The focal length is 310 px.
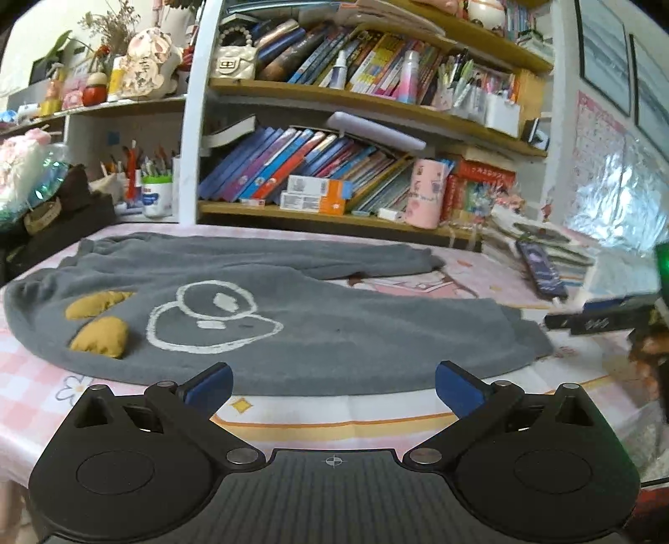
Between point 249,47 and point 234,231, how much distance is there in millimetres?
422

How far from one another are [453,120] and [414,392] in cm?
66.5

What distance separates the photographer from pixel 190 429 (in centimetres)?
6.6

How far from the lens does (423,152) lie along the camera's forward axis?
0.790 metres

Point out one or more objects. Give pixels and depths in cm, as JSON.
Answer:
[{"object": "pink tablecloth", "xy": [376, 412], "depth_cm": 20.2}]

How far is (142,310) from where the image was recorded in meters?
0.247

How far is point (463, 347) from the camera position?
28.1 cm

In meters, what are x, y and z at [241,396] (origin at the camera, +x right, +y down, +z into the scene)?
(-0.064, 0.073, 0.198)

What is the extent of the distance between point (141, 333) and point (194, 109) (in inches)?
20.72

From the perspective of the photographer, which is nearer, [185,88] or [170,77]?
[170,77]

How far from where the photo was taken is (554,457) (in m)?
0.049

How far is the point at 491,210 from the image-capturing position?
0.763m

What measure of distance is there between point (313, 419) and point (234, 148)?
0.672 m

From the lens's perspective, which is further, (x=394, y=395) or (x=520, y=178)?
(x=520, y=178)

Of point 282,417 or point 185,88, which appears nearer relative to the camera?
point 282,417

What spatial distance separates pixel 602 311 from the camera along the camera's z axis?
8.59 inches

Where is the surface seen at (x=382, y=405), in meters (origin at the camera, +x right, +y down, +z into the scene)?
(0.033, 0.082, 0.209)

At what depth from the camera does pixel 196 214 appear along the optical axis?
62.5 cm
